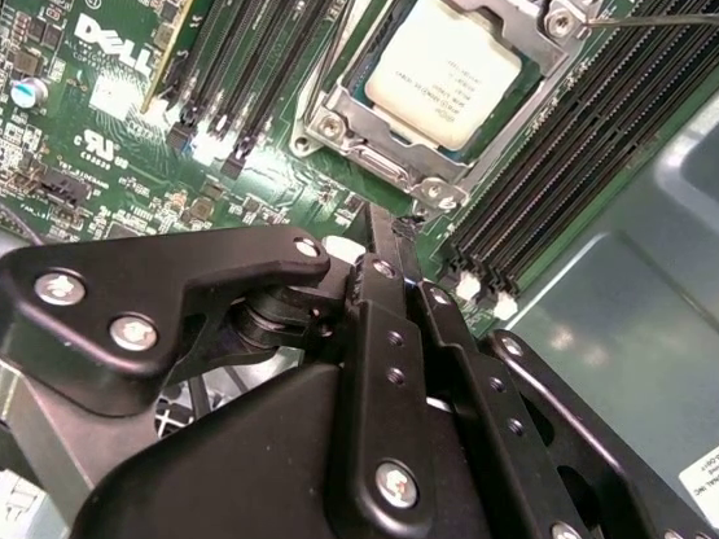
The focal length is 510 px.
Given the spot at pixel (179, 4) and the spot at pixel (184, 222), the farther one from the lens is the spot at pixel (184, 222).
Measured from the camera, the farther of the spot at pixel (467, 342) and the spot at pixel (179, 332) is the spot at pixel (467, 342).
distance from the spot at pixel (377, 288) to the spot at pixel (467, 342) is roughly 23 mm
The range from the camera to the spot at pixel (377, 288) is 114 mm.
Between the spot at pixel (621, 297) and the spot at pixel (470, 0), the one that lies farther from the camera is the spot at pixel (621, 297).
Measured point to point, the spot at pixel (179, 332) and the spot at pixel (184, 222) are 143 mm apart.
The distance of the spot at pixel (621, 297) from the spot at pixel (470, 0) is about 116 mm.
